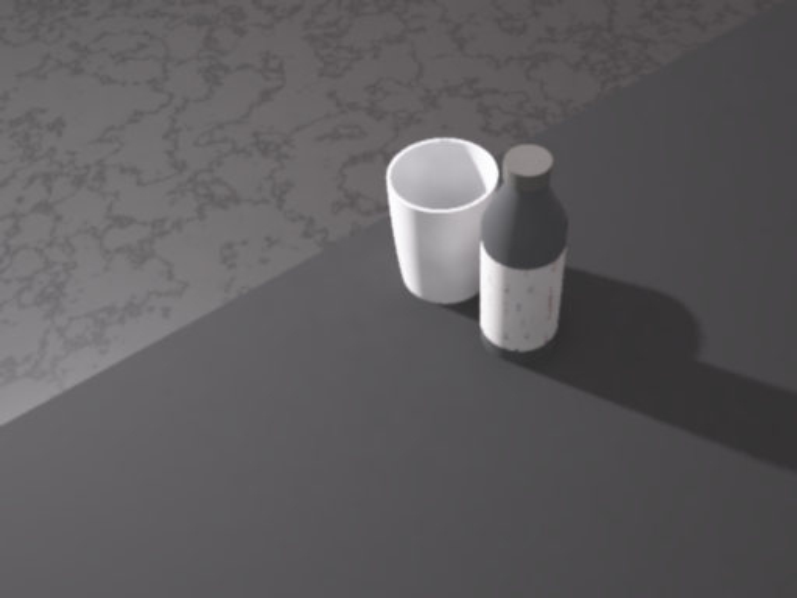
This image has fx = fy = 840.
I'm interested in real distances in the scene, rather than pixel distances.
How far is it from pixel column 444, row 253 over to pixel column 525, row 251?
0.097 meters
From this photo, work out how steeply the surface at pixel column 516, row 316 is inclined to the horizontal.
90°
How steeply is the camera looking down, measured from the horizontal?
49°
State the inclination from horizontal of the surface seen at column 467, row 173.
89°
